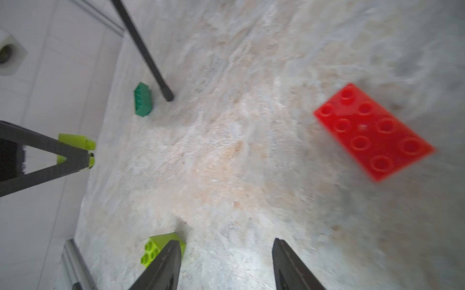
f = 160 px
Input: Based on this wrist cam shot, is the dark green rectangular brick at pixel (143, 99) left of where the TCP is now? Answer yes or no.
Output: Yes.
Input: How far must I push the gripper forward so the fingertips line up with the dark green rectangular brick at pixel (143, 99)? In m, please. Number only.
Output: 0.279
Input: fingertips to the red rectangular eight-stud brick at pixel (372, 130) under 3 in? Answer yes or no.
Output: No.
